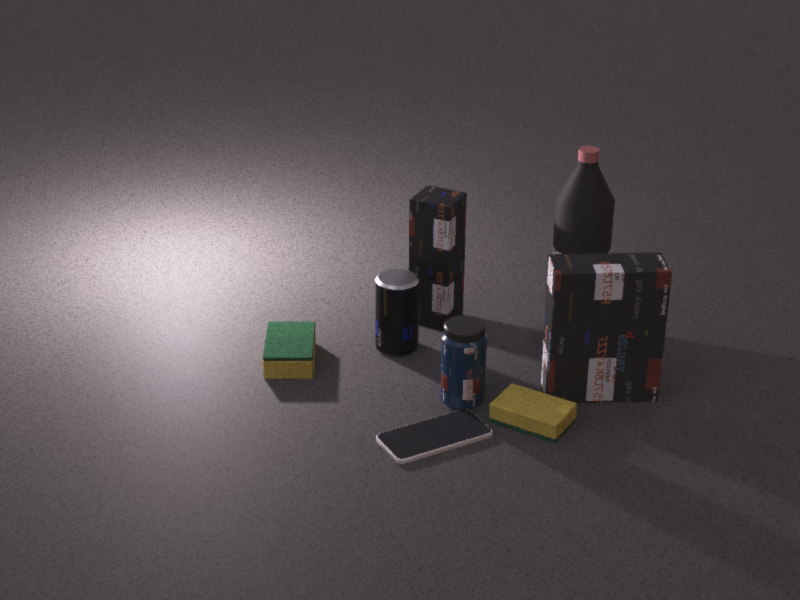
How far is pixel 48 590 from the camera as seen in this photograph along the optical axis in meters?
1.566

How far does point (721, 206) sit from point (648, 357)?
761 mm

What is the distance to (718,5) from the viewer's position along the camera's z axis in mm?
3862

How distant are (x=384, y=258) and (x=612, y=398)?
580 millimetres

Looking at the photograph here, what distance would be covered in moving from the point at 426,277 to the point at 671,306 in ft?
1.380

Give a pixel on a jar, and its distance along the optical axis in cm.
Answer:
[463,362], 187.8 cm

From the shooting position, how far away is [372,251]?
7.833 feet

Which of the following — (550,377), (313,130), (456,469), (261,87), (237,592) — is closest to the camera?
(237,592)

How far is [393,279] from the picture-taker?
6.616ft

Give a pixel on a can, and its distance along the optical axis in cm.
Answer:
(396, 312), 201.4 cm

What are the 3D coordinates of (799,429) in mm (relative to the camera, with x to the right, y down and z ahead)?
(558, 181, 1882)

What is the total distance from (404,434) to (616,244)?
744mm

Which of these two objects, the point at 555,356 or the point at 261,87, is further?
the point at 261,87

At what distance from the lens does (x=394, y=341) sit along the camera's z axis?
2037 millimetres

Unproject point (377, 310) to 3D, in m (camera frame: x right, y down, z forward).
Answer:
(-0.034, 0.016, 2.033)

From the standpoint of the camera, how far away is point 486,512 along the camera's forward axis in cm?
170.6

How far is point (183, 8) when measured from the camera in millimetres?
3796

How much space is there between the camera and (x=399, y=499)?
1729 millimetres

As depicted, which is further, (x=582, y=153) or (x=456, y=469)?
(x=582, y=153)
